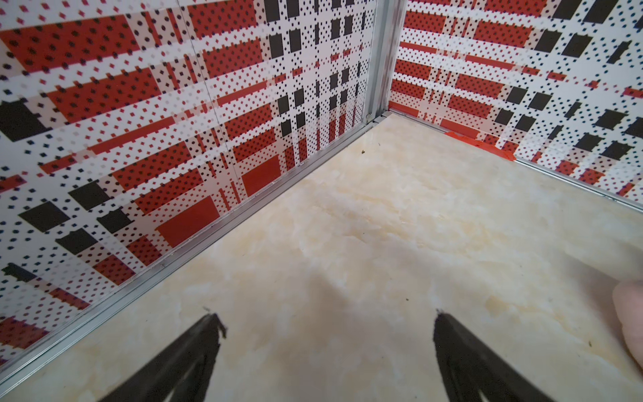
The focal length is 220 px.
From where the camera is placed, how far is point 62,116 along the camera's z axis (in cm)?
16.9

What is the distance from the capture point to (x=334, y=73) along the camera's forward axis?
0.371 meters

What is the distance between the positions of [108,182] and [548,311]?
417 mm

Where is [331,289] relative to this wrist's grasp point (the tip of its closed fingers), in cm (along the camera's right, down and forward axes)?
(0.6, 2.9, 12.1)

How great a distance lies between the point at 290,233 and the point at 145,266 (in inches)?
7.35

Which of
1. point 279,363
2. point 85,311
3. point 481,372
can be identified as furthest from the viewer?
point 85,311

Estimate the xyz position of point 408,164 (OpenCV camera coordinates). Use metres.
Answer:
(0.123, -0.048, 0.338)

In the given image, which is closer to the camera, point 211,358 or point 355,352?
point 211,358

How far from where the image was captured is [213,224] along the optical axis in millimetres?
322

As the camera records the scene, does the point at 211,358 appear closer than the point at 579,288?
Yes

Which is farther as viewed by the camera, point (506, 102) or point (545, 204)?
point (506, 102)

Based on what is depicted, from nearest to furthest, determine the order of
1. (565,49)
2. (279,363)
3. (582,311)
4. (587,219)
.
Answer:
(279,363), (582,311), (587,219), (565,49)

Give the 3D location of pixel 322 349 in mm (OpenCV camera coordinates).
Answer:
(-3, 114, 183)

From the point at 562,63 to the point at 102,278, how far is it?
61.4 centimetres

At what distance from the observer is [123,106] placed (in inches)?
7.58

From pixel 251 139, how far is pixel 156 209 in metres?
0.135

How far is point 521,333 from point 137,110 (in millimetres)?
379

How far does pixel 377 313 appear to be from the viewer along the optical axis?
0.661 feet

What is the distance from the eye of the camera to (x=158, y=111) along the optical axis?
21.3 cm

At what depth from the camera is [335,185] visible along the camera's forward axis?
1.009 feet

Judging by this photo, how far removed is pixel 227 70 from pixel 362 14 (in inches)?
9.57

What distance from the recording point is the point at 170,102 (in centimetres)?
21.7

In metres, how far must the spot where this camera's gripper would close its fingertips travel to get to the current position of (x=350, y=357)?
0.110

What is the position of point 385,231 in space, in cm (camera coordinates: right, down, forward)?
(6.8, 3.5, 25.9)

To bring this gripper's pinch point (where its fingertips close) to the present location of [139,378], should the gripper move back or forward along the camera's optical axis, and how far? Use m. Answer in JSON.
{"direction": "back", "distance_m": 0.032}

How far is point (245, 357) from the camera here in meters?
0.178

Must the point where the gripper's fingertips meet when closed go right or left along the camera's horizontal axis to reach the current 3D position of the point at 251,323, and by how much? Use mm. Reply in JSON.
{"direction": "left", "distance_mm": 64}
